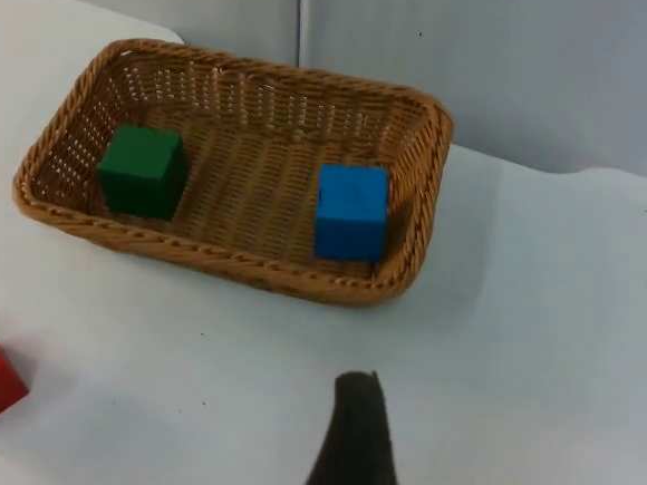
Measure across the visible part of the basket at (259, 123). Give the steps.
Real span ≈ 29.1 cm
Edges: (46, 128), (432, 209)
Span in the image = √((432 - 46)² + (209 - 128)²) = 394 px
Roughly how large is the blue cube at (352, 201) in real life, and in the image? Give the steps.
Real span ≈ 6.9 cm
Edges: (347, 260), (355, 167)
Span in the image = √((355 - 347)² + (260 - 167)²) = 93 px
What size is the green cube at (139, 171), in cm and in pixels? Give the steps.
Real span ≈ 6.9 cm
Edges: (99, 164), (185, 179)
Span in the image = √((185 - 99)² + (179 - 164)²) = 87 px
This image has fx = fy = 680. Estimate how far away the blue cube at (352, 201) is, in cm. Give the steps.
Depth = focal length × real span / span in the image = 680 × 6.9 / 93 = 50.5 cm
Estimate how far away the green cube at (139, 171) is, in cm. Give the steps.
Depth = focal length × real span / span in the image = 680 × 6.9 / 87 = 53.9 cm
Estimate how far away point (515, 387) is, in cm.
46.8
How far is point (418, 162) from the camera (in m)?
0.52
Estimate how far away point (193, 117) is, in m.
0.59
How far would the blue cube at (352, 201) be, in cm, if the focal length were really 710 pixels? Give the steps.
Depth = focal length × real span / span in the image = 710 × 6.9 / 93 = 52.7 cm
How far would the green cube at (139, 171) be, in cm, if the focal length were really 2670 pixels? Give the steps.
Depth = focal length × real span / span in the image = 2670 × 6.9 / 87 = 211.8 cm
